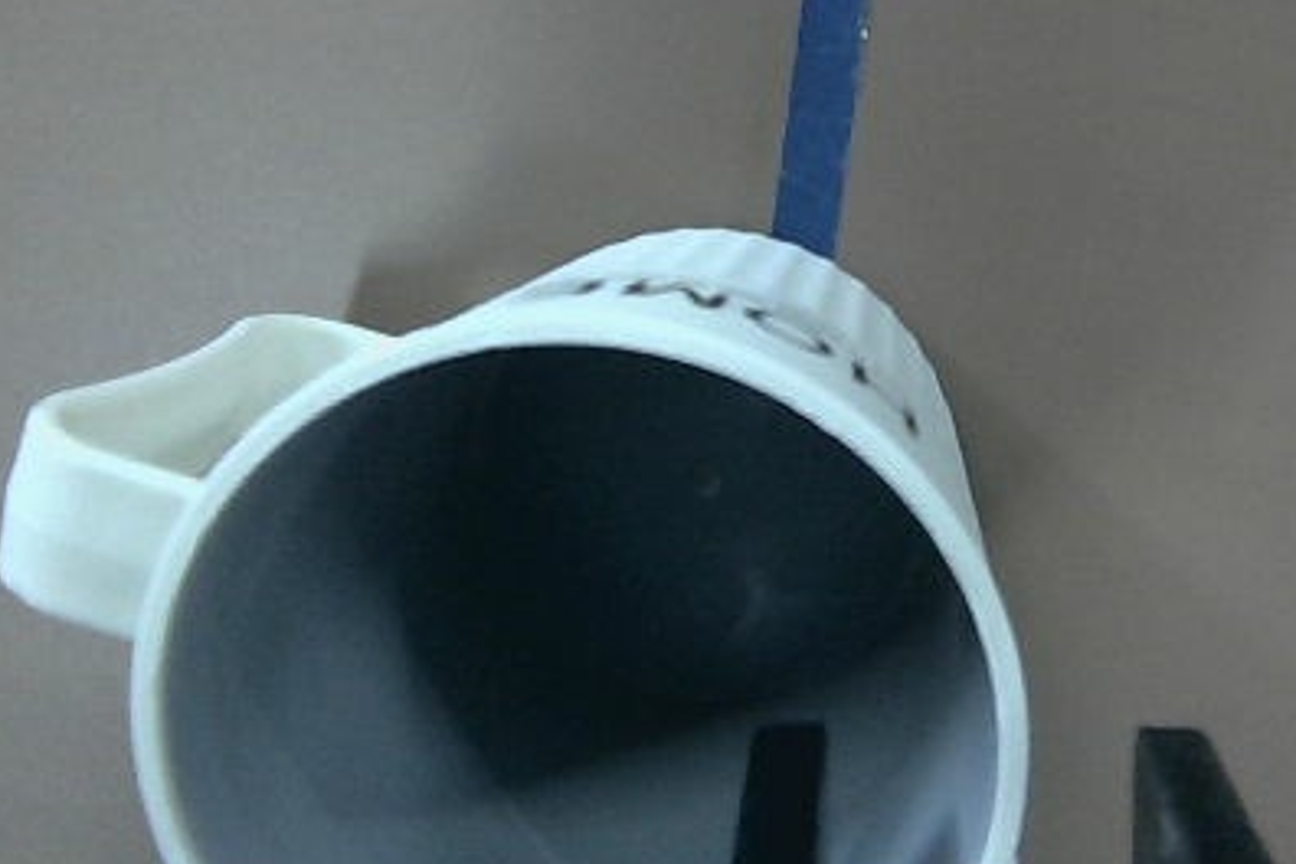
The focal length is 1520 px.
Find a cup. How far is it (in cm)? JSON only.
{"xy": [433, 764], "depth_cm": 18.3}
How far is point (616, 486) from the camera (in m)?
0.235
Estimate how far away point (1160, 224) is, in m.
0.230
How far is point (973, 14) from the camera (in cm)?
22.6
